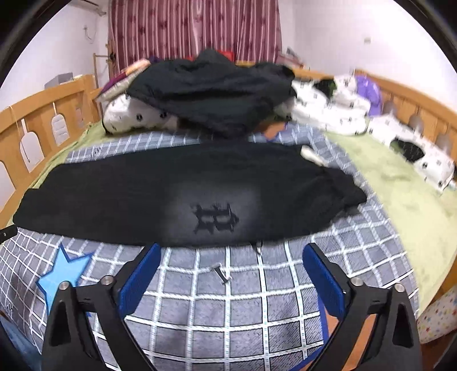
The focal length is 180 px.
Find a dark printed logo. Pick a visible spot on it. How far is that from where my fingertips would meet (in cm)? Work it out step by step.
Where the fingertips would meet: pixel (233, 243), depth ≈ 12.9 cm
Dark printed logo: pixel (222, 219), depth ≈ 25.1 cm
Ahead = object depth − fingertip depth = 25.1 − 12.9 = 12.2 cm
Right of the fingertips ≈ -1.4 cm
Down from the fingertips ≈ -0.1 cm
Distance = √(ahead² + right² + down²) = √(12.2² + (-1.4)² + (-0.1)²) = 12.3 cm
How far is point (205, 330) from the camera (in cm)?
14.5
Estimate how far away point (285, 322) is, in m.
0.151
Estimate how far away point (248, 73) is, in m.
0.456
